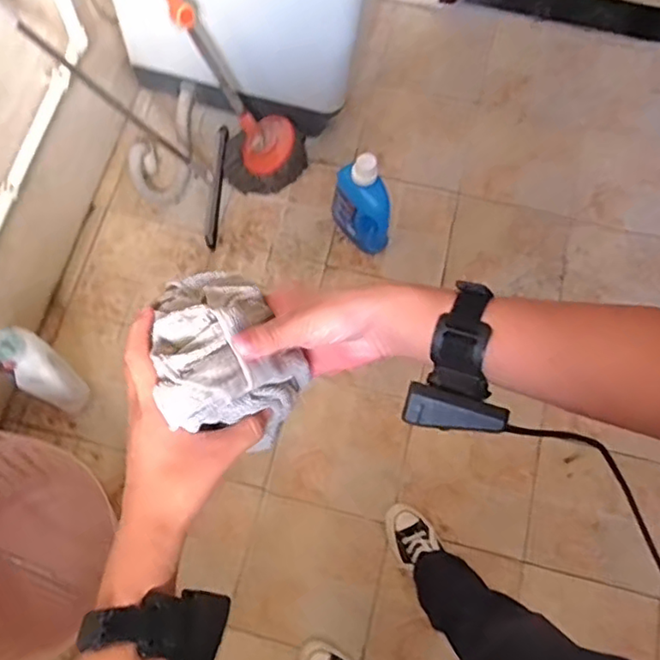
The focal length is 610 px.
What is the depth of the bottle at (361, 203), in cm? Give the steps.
Edge pixels: (366, 152), (366, 253)
Real size ≈ 25.2 cm
Apparent size = 253 - 152 = 101 px
Depth = focal length * real size / apparent size = 610 * 25.2 / 101 = 152.2 cm
